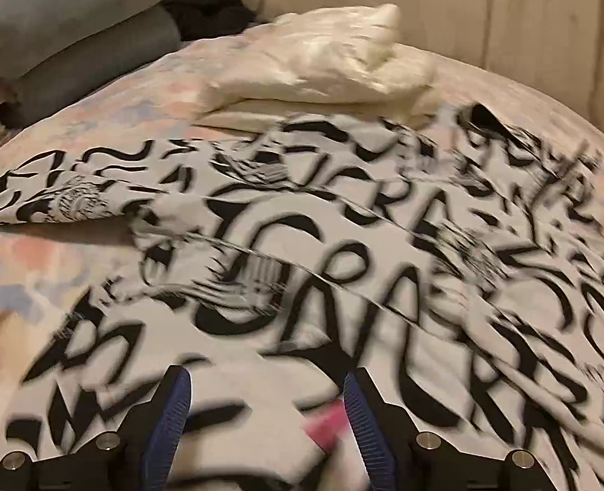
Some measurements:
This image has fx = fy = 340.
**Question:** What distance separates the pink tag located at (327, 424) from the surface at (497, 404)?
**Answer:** From the pink tag located at (327, 424) to the surface at (497, 404) it is 0.152 m.

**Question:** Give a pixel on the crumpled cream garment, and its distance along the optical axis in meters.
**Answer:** (318, 63), 0.500 m

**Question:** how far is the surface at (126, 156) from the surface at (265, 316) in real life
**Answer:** Going straight from the surface at (265, 316) to the surface at (126, 156) covers 0.394 m.

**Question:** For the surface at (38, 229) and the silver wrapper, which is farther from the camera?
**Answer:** There isn't a silver wrapper in this view.

